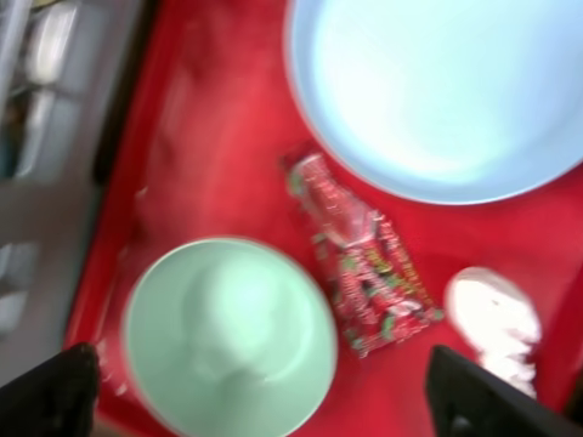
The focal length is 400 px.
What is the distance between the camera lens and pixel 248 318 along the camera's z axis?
0.258m

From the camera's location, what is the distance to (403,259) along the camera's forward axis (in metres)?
0.250

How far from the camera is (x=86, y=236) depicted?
256 millimetres

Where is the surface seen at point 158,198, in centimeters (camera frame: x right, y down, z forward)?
(-9.1, -1.4, 26.2)

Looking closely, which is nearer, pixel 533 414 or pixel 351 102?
pixel 533 414

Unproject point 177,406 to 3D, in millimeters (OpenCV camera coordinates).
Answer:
(-73, 120, 246)

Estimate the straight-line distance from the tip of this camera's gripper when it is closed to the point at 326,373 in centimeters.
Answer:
15.8

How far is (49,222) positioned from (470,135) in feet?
0.829

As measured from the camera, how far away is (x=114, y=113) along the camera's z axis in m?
0.237

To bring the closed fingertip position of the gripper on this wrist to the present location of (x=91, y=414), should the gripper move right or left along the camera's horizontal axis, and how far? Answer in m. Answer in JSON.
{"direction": "left", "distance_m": 0.039}

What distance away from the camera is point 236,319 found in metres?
0.259

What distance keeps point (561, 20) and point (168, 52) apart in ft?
0.757

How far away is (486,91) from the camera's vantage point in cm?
23.7

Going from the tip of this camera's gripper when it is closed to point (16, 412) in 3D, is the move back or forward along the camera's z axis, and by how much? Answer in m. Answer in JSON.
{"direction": "back", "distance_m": 0.034}

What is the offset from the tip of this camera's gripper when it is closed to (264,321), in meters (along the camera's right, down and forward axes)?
(-0.011, 0.032, 0.162)

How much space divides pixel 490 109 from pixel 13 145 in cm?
26.2

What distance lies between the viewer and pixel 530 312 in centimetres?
22.2

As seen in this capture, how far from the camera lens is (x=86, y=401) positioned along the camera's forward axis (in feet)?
0.282

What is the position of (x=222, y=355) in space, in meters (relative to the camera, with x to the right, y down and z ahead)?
(-0.046, 0.091, 0.261)

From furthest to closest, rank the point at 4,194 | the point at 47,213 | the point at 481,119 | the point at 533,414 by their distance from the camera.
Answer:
1. the point at 481,119
2. the point at 47,213
3. the point at 4,194
4. the point at 533,414

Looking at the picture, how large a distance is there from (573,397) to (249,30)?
0.977 ft

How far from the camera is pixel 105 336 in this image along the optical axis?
270 millimetres

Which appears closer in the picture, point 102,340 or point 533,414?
point 533,414

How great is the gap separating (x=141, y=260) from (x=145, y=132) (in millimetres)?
87

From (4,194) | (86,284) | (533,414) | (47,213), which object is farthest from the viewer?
(86,284)

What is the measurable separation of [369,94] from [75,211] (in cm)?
19.6

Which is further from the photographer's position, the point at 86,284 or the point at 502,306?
the point at 86,284
